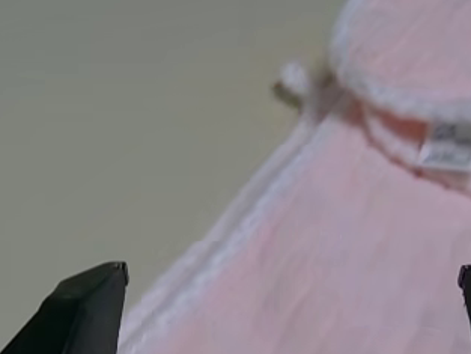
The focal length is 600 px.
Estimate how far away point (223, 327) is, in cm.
21.5
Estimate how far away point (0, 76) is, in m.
0.358
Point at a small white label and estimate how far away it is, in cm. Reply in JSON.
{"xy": [453, 148], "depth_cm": 26.3}
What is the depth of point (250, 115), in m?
0.322
